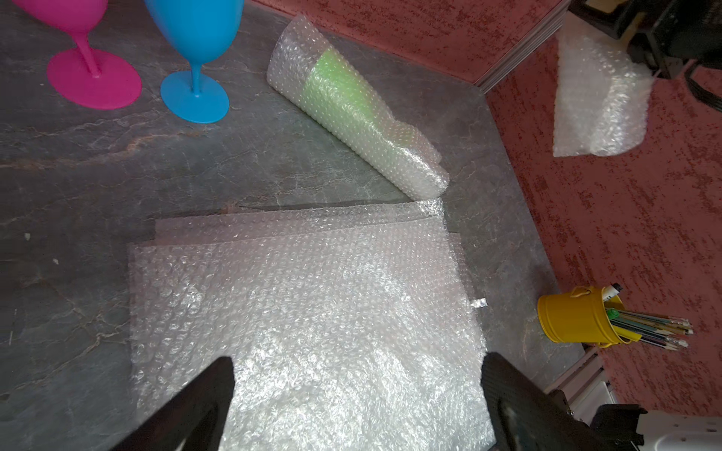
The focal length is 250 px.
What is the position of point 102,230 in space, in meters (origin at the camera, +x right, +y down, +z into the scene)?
(-0.245, 0.006, 0.242)

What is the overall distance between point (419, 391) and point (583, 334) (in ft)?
1.261

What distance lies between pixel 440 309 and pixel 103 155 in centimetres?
44.3

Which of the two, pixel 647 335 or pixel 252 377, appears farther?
pixel 647 335

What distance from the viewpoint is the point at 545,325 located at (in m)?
0.528

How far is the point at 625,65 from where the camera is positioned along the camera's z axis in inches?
10.06

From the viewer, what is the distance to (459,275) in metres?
0.416

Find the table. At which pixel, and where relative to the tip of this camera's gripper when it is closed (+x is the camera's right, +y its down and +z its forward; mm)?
[509,226], offset (359, -45, 505)

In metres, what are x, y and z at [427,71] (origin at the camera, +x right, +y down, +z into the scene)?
(0.177, -0.363, 0.645)

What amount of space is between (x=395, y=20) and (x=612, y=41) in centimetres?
40.7

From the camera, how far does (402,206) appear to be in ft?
1.360

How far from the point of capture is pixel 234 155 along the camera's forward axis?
1.079 feet

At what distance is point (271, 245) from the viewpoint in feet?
0.954

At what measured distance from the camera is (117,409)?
0.209 metres

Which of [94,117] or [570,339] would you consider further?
[570,339]

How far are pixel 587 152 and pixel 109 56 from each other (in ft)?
1.855

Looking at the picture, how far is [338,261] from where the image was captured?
0.327 m

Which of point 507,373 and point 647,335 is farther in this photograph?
point 647,335
